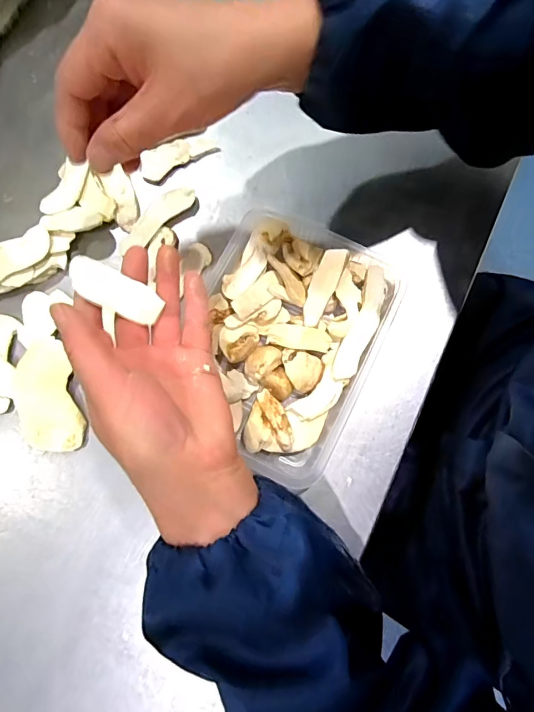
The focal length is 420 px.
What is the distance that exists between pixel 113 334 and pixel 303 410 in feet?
0.457

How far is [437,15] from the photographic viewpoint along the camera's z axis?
8.22 inches

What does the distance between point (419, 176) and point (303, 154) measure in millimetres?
100

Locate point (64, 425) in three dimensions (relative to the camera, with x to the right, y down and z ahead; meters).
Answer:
(-0.149, 0.051, 0.312)

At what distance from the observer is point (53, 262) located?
335mm

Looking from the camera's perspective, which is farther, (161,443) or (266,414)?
(266,414)

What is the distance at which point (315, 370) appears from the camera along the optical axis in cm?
31.2

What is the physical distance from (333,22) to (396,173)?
177 mm

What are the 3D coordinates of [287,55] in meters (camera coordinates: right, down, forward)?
(0.011, -0.153, 0.216)

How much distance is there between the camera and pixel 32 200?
35.5cm

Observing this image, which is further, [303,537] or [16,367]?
[16,367]

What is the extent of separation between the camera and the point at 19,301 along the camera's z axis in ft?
1.099

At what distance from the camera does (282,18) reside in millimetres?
211

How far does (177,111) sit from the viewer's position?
0.720ft

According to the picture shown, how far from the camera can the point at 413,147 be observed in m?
0.355

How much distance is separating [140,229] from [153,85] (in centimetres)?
14.3

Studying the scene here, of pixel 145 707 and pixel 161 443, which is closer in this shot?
pixel 161 443

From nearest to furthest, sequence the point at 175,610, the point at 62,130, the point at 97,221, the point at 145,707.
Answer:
1. the point at 175,610
2. the point at 62,130
3. the point at 145,707
4. the point at 97,221

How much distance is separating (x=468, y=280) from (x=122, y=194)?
292 mm

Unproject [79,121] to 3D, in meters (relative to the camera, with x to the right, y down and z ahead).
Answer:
(-0.104, -0.130, 0.235)

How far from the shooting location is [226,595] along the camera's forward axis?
0.197 meters

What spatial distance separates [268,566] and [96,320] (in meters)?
0.174

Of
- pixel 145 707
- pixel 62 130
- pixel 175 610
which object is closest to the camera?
pixel 175 610
